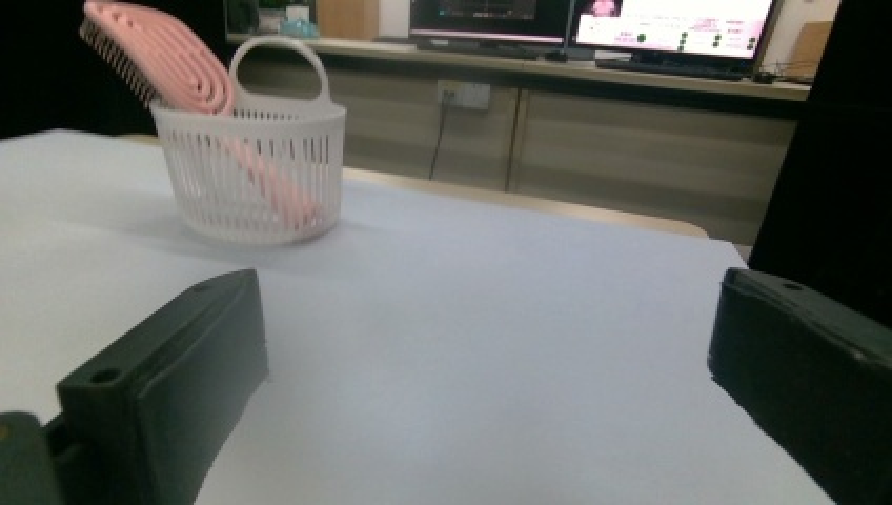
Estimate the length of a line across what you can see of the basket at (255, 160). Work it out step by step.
Actual size ≈ 12.8 cm
Edges: (169, 169), (343, 120)
Apparent size = sqrt((343 - 169)^2 + (169 - 120)^2) = 181 px
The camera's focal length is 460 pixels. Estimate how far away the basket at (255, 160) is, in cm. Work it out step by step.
Distance from the camera = focal length * actual size / apparent size = 460 * 12.8 / 181 = 32.5 cm
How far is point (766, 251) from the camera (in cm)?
111.2
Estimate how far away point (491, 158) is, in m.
1.557
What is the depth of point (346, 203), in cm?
42.7
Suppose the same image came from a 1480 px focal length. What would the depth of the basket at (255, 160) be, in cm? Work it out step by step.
Distance from the camera = focal length * actual size / apparent size = 1480 * 12.8 / 181 = 104.7 cm
